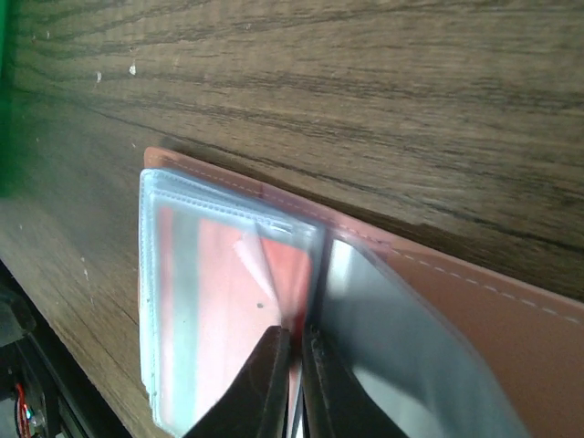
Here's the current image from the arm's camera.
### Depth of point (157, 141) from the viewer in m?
0.138

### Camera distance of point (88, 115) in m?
0.178

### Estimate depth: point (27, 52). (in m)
0.225

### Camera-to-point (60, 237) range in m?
0.237

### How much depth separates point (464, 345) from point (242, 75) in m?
0.036

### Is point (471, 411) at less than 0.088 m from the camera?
Yes

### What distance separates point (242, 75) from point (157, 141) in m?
0.053

